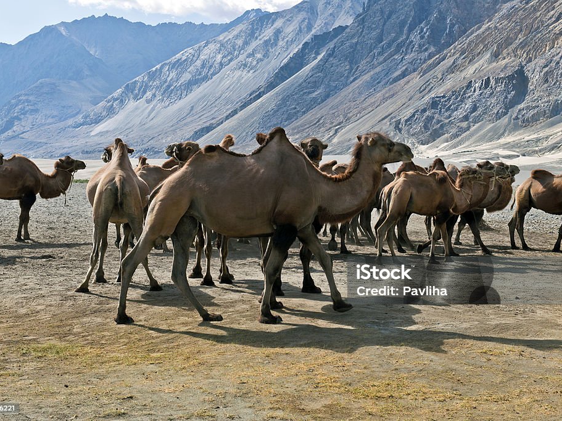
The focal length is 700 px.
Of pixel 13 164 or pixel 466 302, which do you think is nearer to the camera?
pixel 466 302

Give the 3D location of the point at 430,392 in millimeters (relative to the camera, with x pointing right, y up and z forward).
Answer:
(1286, -1567, 6011)

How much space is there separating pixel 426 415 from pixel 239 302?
489cm

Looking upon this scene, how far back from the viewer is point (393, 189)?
15538 mm

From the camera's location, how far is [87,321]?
29.5 feet

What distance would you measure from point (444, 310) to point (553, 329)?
1597 mm

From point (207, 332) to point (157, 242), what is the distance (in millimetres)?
1413

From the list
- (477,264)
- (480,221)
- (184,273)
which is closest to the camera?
(184,273)

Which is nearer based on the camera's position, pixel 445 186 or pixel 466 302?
pixel 466 302

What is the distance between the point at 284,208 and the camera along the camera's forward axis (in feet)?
28.5

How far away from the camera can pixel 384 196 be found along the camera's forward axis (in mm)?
16188

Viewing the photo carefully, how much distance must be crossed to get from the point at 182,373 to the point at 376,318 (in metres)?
3.03

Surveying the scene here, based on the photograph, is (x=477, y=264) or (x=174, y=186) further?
(x=477, y=264)

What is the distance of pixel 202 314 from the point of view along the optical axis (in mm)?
8866

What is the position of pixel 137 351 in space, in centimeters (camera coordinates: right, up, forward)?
(-156, -152, 758)

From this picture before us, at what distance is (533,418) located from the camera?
5.45 metres

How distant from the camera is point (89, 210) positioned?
3142 centimetres

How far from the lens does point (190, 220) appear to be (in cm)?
899

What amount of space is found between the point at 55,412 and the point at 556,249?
15.1 metres

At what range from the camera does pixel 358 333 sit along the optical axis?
801cm

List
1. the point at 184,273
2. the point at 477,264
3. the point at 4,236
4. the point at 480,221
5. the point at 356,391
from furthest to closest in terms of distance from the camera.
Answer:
1. the point at 480,221
2. the point at 4,236
3. the point at 477,264
4. the point at 184,273
5. the point at 356,391

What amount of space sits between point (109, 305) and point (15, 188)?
10.9 metres

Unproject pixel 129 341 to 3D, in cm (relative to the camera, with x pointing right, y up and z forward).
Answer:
(-173, -149, 800)
